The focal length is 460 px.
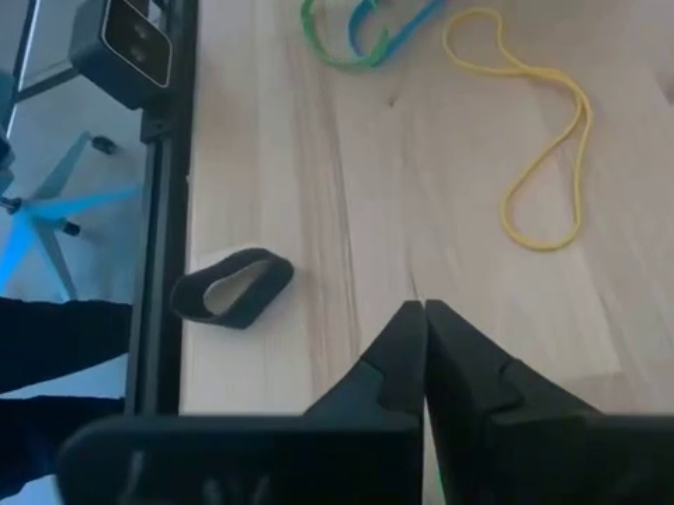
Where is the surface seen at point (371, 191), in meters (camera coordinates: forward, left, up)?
(0.210, -0.016, 0.028)

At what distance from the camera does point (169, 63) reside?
28.3 centimetres

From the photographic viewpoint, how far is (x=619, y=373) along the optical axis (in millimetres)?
145

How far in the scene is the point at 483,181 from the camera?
0.19m

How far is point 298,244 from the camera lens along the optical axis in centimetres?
21.7

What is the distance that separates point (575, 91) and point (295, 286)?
0.487ft

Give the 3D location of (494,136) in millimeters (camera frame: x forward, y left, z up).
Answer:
(194, -69, 51)

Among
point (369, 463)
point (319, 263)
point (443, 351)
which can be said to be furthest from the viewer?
point (319, 263)

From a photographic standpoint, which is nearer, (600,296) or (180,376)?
(600,296)

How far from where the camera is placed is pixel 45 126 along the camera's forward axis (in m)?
1.86

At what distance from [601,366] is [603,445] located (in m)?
0.13

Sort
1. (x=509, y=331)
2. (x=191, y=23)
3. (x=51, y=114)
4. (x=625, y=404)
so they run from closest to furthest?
(x=625, y=404)
(x=509, y=331)
(x=191, y=23)
(x=51, y=114)

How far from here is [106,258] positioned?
4.758 ft

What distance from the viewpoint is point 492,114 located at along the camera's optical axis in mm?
198

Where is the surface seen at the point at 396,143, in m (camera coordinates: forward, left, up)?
(0.214, -0.029, 0.051)

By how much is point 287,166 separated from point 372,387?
186mm

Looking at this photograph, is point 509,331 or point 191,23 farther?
point 191,23

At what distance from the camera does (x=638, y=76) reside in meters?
0.18

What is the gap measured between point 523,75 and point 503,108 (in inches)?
0.75

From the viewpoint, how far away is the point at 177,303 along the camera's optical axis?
0.21 metres

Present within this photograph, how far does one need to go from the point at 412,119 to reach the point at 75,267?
154.0 centimetres

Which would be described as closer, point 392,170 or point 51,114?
point 392,170

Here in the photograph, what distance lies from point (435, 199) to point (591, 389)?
9.5 centimetres
